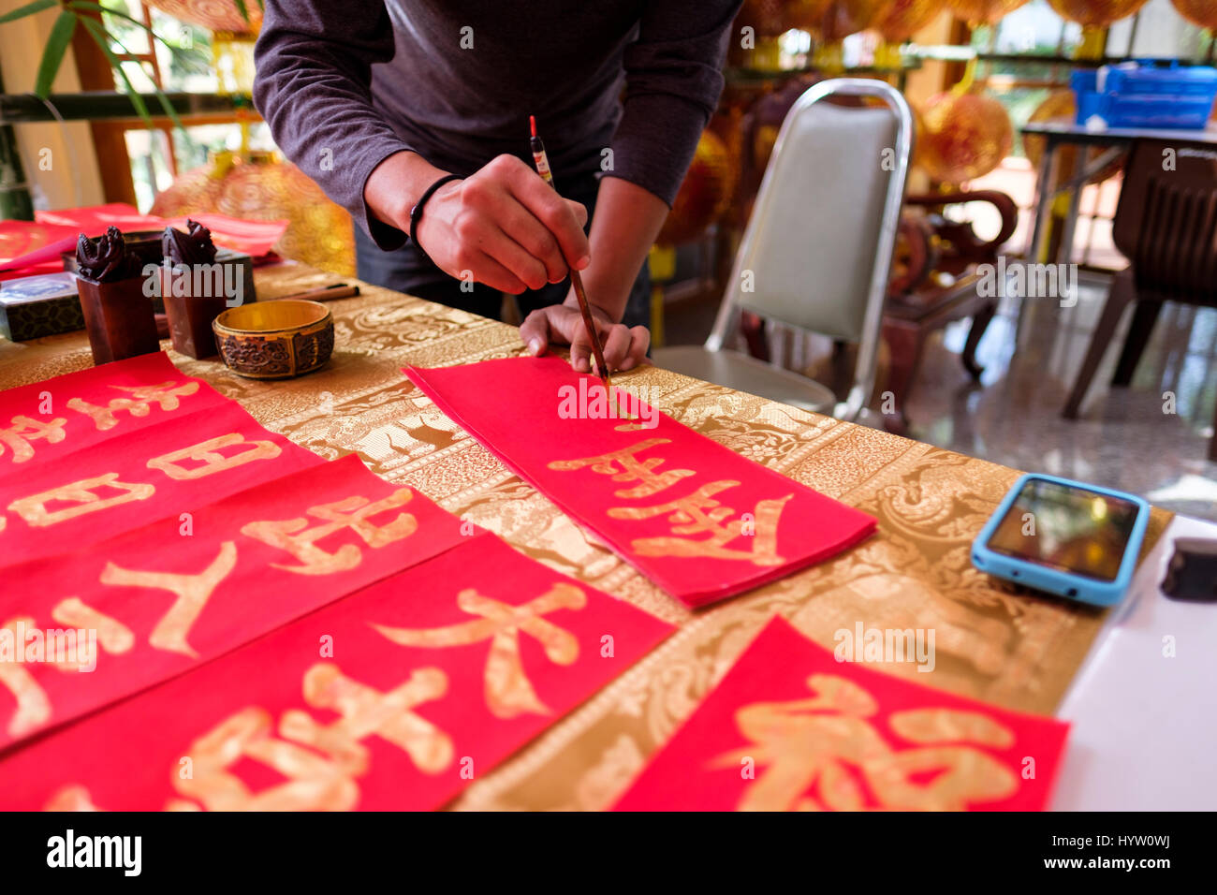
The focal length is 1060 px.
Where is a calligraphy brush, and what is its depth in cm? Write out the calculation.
Location: (575, 274)
Edge pixels: (528, 116), (611, 393)
Apparent size = √((611 - 528)² + (393 - 116)²) = 289 px
Actual size ≈ 22.7 cm
Distance = focal length × actual size / apparent size = 1060 × 22.7 / 289 = 83.3 cm
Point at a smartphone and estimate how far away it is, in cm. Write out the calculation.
Location: (1063, 538)
Edge pixels: (978, 535), (1140, 543)
Apparent size = √((1140 - 978)² + (543 - 535)²) = 162 px
Actual size ≈ 9.3 cm
Distance = focal length × actual size / apparent size = 1060 × 9.3 / 162 = 60.9 cm
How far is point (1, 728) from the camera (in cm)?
49.7
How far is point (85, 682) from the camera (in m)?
0.525
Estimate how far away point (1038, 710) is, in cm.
51.5
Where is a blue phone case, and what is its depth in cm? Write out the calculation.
Location: (1054, 575)
Edge pixels: (973, 546), (1136, 558)
Apparent size = √((1136 - 973)² + (558 - 546)²) = 163 px
Actual size ≈ 9.0 cm
Distance = focal length × actual size / apparent size = 1060 × 9.0 / 163 = 58.5 cm
